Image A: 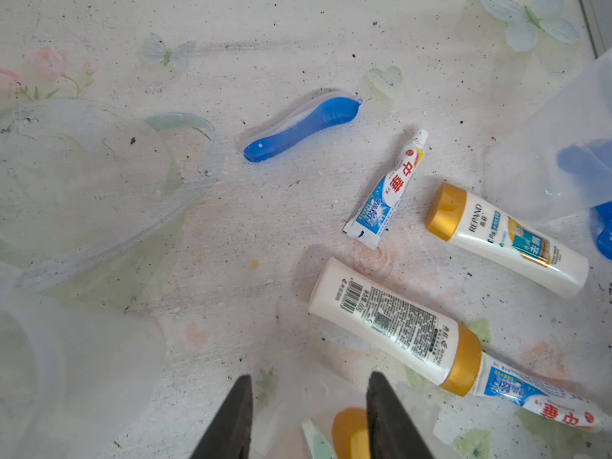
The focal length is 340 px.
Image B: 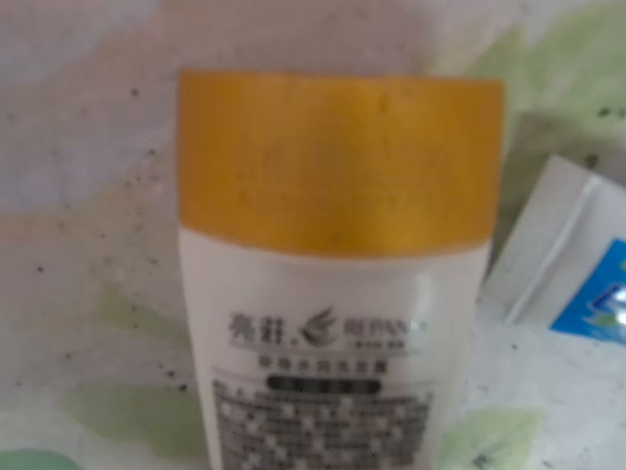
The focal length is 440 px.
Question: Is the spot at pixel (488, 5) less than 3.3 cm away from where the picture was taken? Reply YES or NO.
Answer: NO.

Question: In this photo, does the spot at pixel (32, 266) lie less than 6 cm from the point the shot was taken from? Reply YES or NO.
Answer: NO.

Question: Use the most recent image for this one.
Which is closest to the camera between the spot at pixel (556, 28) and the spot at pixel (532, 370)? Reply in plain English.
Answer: In the depth comparison of the spot at pixel (556, 28) and the spot at pixel (532, 370), the closer one is the spot at pixel (556, 28).

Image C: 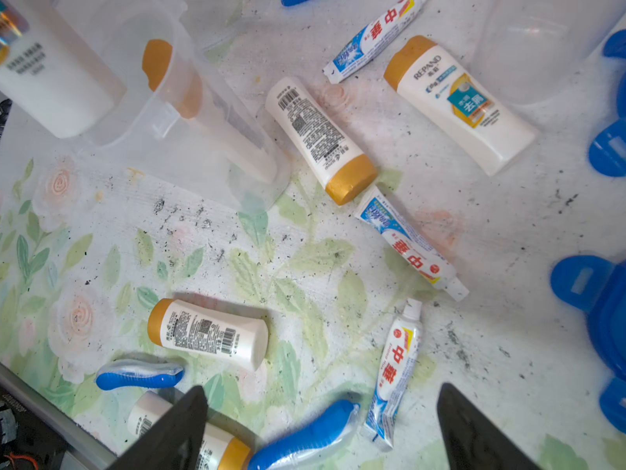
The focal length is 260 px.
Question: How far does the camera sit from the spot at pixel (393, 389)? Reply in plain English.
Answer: In this image, the depth of the spot at pixel (393, 389) is roughly 18.2 cm.

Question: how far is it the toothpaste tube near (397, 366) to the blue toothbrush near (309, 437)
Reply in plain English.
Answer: The straight-line distance between the toothpaste tube near (397, 366) and the blue toothbrush near (309, 437) is 8.6 cm.

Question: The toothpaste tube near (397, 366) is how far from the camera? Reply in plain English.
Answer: The toothpaste tube near (397, 366) is at a depth of 18.4 cm.

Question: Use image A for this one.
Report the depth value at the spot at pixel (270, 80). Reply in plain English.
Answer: From the lens, the spot at pixel (270, 80) is about 28.7 cm away.

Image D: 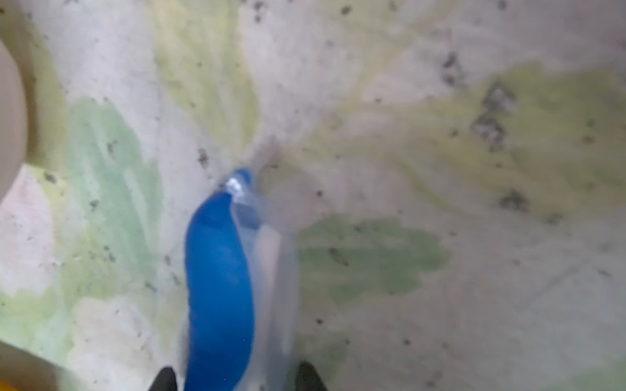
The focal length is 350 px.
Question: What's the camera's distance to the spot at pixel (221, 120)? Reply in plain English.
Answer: In camera coordinates, the spot at pixel (221, 120) has a depth of 7.4 cm.

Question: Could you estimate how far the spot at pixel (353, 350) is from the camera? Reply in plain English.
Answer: In this image, the depth of the spot at pixel (353, 350) is roughly 9.4 cm.

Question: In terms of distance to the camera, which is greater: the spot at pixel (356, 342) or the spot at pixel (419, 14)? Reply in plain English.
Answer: When the spot at pixel (356, 342) and the spot at pixel (419, 14) are compared by camera distance, the farther is the spot at pixel (356, 342).

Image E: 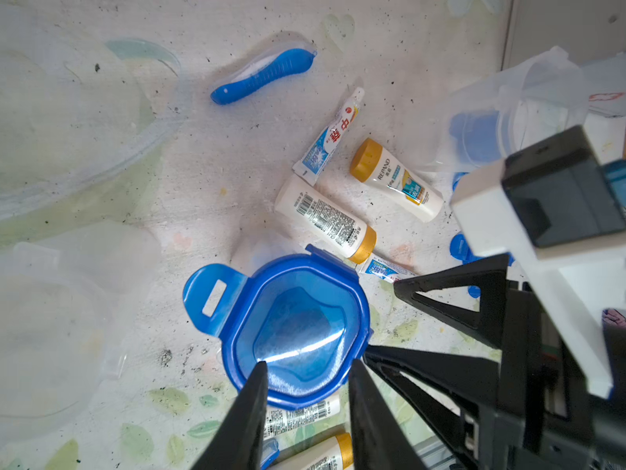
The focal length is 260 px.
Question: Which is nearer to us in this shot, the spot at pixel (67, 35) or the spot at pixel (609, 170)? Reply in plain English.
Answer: Comparing how far the spot at pixel (67, 35) and the spot at pixel (609, 170) are from the camera, the nearer is the spot at pixel (609, 170).

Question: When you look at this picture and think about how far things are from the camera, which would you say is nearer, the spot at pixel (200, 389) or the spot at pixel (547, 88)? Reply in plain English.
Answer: Out of the spot at pixel (200, 389) and the spot at pixel (547, 88), closest to the camera is the spot at pixel (547, 88).

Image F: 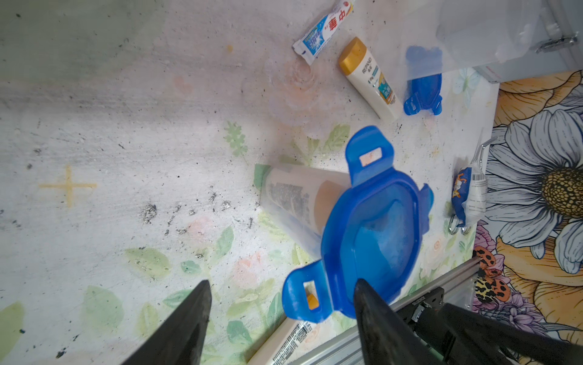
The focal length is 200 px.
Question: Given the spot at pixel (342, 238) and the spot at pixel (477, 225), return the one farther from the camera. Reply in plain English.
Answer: Looking at the spot at pixel (342, 238) and the spot at pixel (477, 225), the one further back is the spot at pixel (477, 225).

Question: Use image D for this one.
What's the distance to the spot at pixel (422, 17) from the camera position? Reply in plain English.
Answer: Seen from the camera, the spot at pixel (422, 17) lies at a depth of 7.1 cm.

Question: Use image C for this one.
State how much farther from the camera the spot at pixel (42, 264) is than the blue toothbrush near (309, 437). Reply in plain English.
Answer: The camera's distance to the spot at pixel (42, 264) is greater than its distance to the blue toothbrush near (309, 437) by 14.9 cm.

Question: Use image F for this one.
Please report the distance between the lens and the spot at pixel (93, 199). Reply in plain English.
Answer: The spot at pixel (93, 199) lies at roughly 17.2 cm from the camera.

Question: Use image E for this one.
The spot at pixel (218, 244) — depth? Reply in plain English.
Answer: Looking through the camera, the spot at pixel (218, 244) is about 26.8 cm away.

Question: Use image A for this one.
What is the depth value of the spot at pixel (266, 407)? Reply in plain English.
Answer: The distance from the camera to the spot at pixel (266, 407) is 22.8 cm.

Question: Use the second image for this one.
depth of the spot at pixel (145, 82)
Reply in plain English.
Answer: From the lens, the spot at pixel (145, 82) is about 6.9 cm away.

